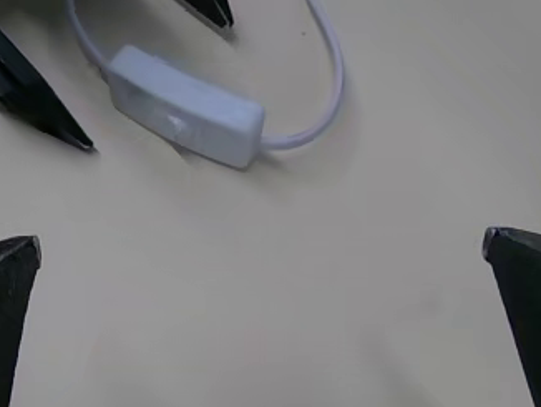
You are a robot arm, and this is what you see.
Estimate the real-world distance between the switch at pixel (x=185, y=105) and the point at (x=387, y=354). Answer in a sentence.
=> The segment joining the switch at pixel (x=185, y=105) and the point at (x=387, y=354) has a length of 10.3 cm.
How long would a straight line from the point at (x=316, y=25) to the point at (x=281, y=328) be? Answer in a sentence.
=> In the real scene, the point at (x=316, y=25) and the point at (x=281, y=328) are separated by 12.7 cm, point to point.
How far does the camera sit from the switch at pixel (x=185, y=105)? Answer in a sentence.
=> The switch at pixel (x=185, y=105) has a depth from the camera of 21.5 cm.
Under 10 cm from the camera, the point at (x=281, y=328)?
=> no
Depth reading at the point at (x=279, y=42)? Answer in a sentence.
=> Measured from the camera, the point at (x=279, y=42) is 26.3 cm away.
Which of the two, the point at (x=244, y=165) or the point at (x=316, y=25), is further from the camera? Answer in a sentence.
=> Of the point at (x=244, y=165) and the point at (x=316, y=25), the more remote from the camera is the point at (x=316, y=25).
